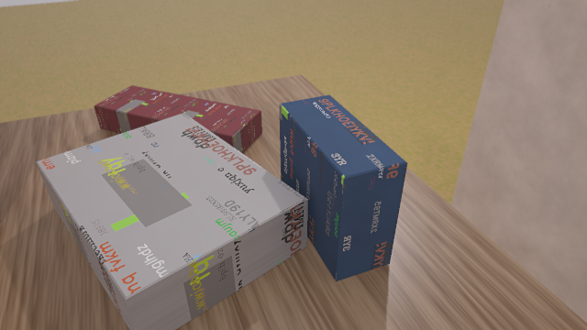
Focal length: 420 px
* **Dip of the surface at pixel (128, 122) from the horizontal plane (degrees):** 90
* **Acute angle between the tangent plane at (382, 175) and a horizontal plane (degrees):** 90
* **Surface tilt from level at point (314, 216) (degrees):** 90
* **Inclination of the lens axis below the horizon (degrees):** 34
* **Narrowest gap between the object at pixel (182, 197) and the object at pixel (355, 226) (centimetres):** 0.4
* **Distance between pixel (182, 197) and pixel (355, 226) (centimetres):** 10.3
